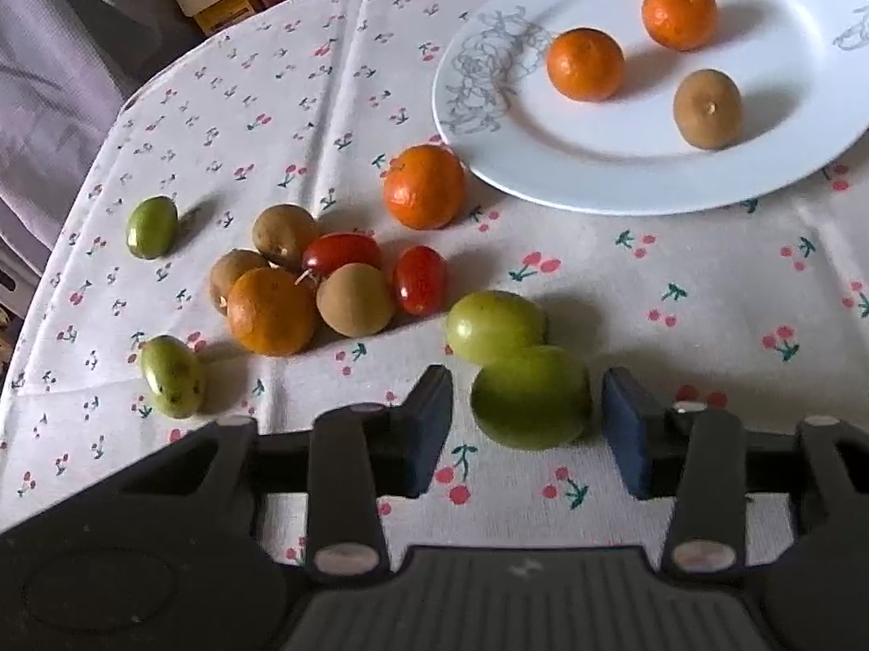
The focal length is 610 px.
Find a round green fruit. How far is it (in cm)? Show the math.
Position in the image: (530, 398)
Opposite edges: (471, 407), (590, 390)
Span in the image = √((590 − 471)² + (407 − 390)²) = 120 px
Physical span ≈ 2.8 cm
Depth = focal length × physical span ÷ span in the image = 610 × 2.8 ÷ 120 = 14.2 cm
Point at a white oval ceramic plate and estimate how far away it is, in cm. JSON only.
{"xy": [806, 45], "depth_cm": 23.3}
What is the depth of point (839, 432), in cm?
7.9
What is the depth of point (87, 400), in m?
0.229
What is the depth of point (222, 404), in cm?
20.6
